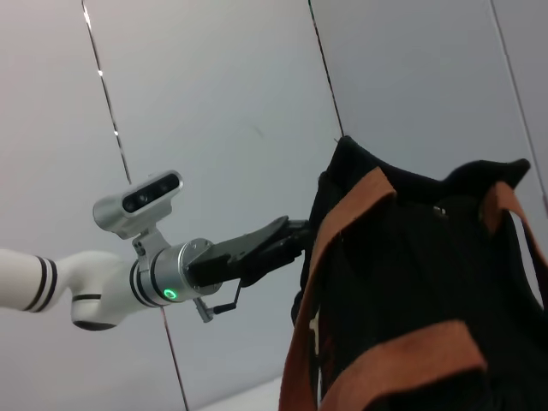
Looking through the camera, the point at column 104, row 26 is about 88.7 cm away.
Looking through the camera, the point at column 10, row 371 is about 79.3 cm away.
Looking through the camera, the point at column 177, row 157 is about 91.6 cm away.
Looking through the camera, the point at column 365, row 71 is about 91.4 cm away.
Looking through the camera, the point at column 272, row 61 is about 100.2 cm away.
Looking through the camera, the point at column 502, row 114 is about 67.5 cm away.
